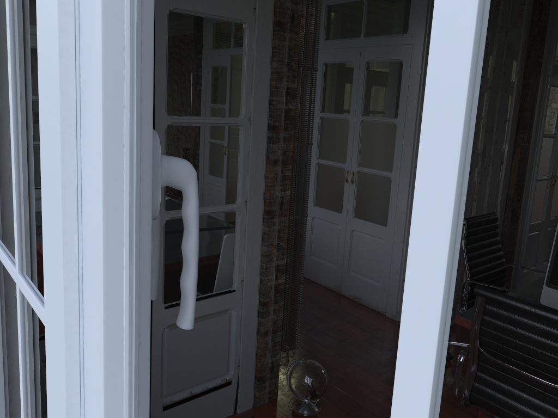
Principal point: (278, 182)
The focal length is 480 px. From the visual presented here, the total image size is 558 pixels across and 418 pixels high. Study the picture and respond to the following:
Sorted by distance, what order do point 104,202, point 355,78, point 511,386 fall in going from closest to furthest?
point 104,202 → point 511,386 → point 355,78

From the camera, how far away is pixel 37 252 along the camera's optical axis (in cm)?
187

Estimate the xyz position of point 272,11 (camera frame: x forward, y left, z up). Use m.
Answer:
(2.35, 0.03, 0.83)

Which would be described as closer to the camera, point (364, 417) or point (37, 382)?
point (37, 382)

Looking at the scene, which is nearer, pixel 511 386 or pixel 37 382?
pixel 37 382

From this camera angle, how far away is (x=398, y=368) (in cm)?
19

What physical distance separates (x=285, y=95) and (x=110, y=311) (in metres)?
2.16

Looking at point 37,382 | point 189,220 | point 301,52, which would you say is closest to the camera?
point 189,220

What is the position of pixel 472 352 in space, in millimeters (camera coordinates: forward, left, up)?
(2032, -816, -718)

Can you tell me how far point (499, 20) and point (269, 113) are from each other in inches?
87.0

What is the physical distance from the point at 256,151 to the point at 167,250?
2.14 feet

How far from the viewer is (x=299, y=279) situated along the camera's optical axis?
107 inches

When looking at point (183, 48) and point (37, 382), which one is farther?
point (183, 48)

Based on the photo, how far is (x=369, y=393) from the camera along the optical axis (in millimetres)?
2909

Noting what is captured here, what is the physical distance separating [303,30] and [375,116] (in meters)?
1.64

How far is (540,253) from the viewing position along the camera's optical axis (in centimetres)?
481

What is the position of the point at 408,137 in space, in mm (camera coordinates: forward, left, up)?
(3692, -994, 338)

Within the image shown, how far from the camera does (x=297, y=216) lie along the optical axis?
2630 millimetres

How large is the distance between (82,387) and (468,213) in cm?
370

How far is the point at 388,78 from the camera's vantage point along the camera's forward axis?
3837 mm

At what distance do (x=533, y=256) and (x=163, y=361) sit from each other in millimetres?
3884

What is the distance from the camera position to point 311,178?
4584 millimetres

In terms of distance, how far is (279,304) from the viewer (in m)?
2.70
